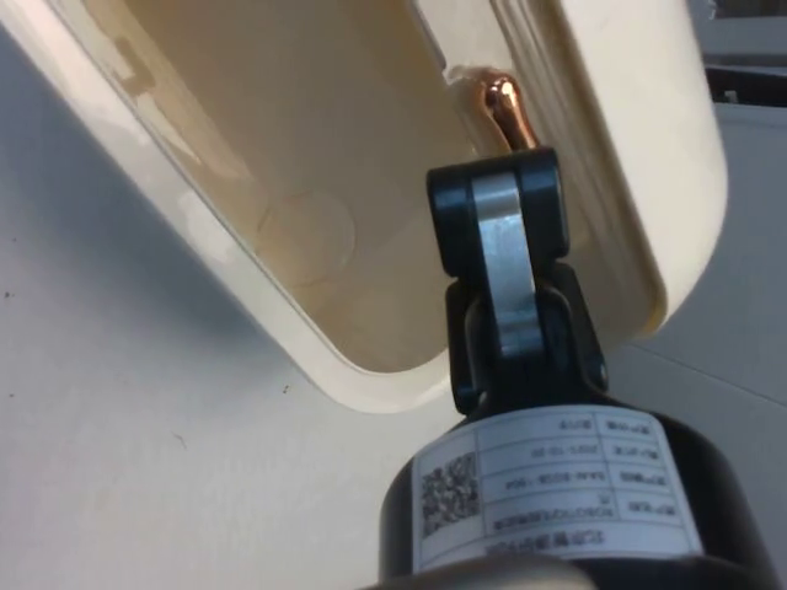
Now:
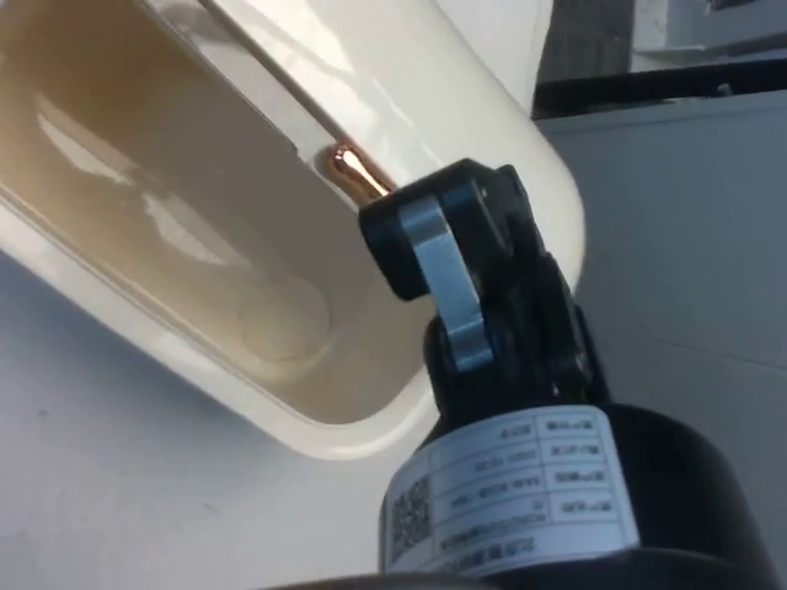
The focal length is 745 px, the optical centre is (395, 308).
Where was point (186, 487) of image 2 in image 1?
[156, 410]
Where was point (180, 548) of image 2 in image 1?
[135, 478]
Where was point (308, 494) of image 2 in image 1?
[285, 440]
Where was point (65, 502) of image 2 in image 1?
[14, 404]
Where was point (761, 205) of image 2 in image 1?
[743, 224]
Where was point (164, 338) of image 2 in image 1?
[212, 233]
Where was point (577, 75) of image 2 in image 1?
hidden
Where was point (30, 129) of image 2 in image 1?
out of view
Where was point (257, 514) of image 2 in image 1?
[228, 453]
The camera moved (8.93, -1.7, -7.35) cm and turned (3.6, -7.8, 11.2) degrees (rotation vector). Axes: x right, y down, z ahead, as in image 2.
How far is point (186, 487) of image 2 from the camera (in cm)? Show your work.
Match in image 1: (156, 410)
Lens distortion: small
Without the rotation = (156, 410) rotated by (-3.6, 7.8, -11.2) degrees = (289, 488)
Disparity in x = 289 - 186 = 103 px
Pixels from centre = 289 - 395 = -106 px
Depth = (focal length · move right - pixels from centre · move ahead) / disparity = (745 · 8.93 - (-106) · (-7.35)) / 103 = (6652.85 - 779.1) / 103 = 5873.75 / 103 = 57.0 cm
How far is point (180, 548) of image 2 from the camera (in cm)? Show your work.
Match in image 1: (135, 478)
Lens distortion: small
Without the rotation = (135, 478) rotated by (-3.6, 7.8, -11.2) degrees = (281, 558)
Disparity in x = 281 - 180 = 101 px
Pixels from centre = 281 - 395 = -114 px
Depth = (focal length · move right - pixels from centre · move ahead) / disparity = (745 · 8.93 - (-114) · (-7.35)) / 101 = (6652.85 - 837.9) / 101 = 5814.95 / 101 = 57.6 cm
